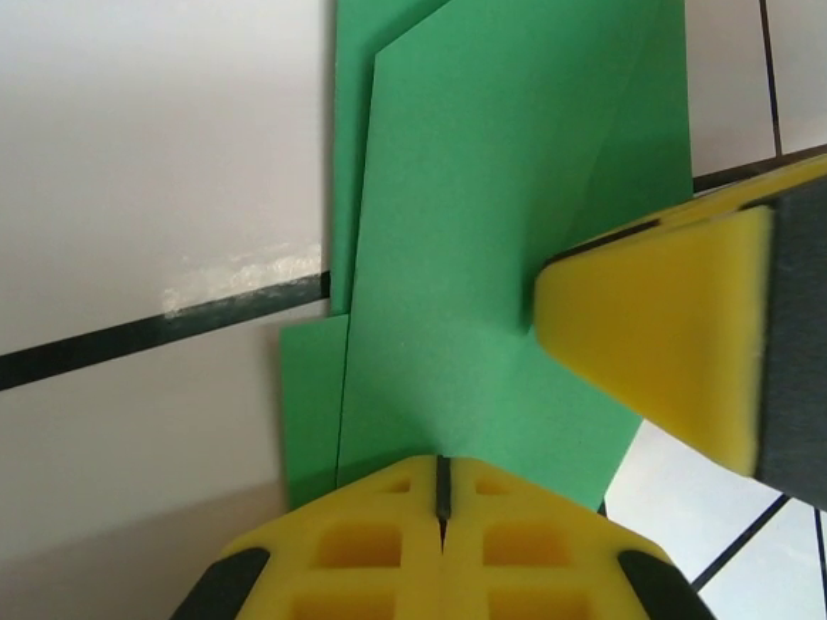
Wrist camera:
fingertips to the green paper @ <530, 104> (cm) = 7.0
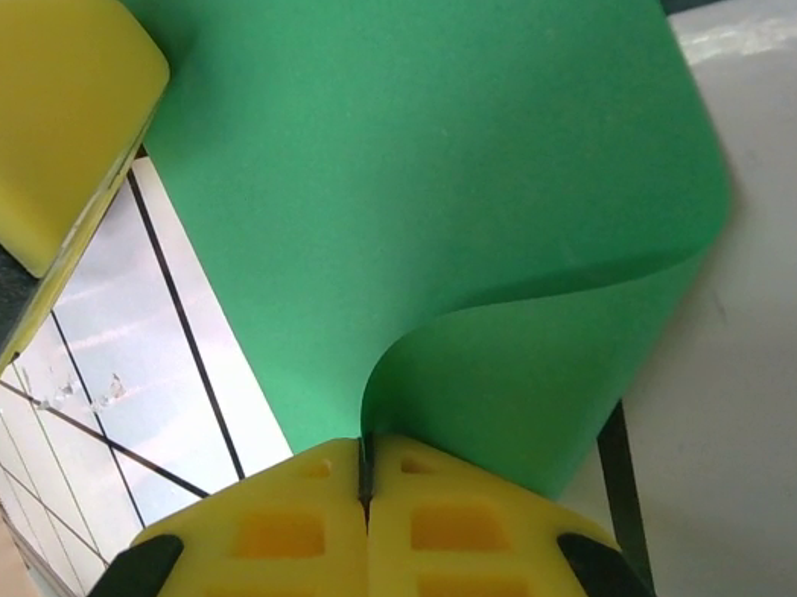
fingertips to the green sheet @ <434, 151> (cm) = 5.1
